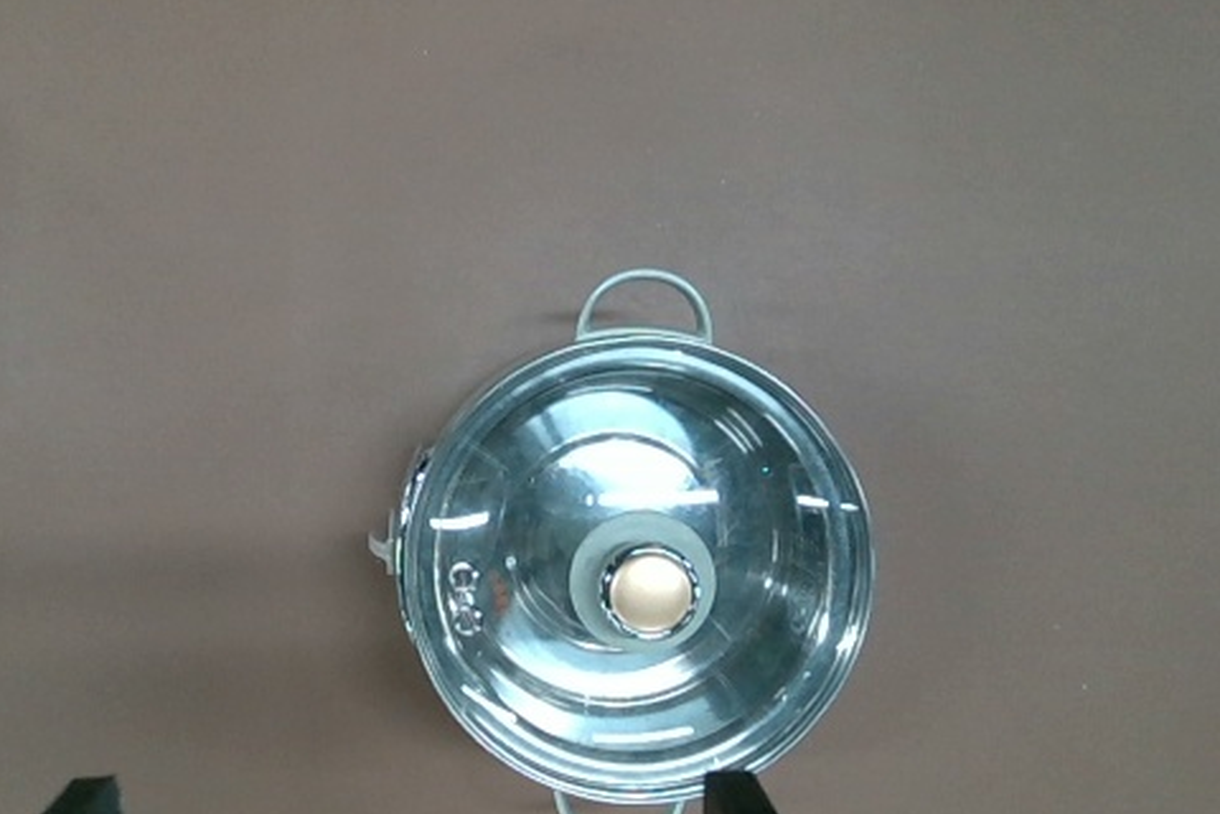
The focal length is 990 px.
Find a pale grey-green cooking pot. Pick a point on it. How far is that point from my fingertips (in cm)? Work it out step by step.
Where the fingertips would meet: pixel (414, 789), depth ~ 16.4 cm
Pale grey-green cooking pot: pixel (631, 581), depth ~ 45.1 cm
Forward = object depth - fingertip depth = 45.1 - 16.4 = 28.7 cm
Right of the fingertips ~ 8.1 cm
Down from the fingertips ~ 0.9 cm
Distance = sqrt(forward**2 + right**2 + down**2) = sqrt(28.7**2 + 8.1**2 + 0.9**2) = 29.8 cm
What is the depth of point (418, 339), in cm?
63.3
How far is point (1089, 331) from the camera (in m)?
0.621
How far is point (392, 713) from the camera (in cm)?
64.1
